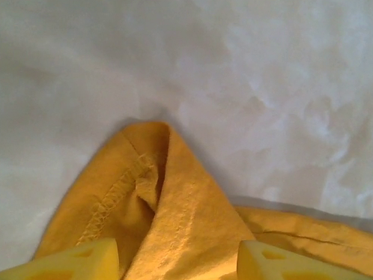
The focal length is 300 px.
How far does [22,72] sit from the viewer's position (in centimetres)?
10.8

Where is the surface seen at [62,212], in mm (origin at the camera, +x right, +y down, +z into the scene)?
(-53, 30, 121)

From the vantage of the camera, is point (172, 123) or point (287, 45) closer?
point (172, 123)

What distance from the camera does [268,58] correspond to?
0.156 metres

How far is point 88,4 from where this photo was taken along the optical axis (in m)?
0.114

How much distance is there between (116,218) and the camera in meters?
0.127

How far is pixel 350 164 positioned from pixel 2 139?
20.4 cm

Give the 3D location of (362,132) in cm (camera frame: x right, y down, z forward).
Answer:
(11.9, -0.5, 20.2)

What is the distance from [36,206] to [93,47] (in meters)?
0.069

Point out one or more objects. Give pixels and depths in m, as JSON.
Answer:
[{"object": "worktop", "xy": [278, 63], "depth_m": 0.160}, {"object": "t-shirt", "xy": [166, 213], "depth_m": 0.122}]

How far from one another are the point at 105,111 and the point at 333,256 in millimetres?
177

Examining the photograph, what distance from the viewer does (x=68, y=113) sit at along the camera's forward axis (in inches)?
4.62

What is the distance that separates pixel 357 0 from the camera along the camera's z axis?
0.178m

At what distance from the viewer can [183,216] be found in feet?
0.420

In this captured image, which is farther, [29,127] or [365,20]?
[365,20]

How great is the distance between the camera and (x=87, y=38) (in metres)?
0.116

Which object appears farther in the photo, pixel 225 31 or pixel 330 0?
pixel 330 0

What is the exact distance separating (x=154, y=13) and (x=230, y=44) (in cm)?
4.0
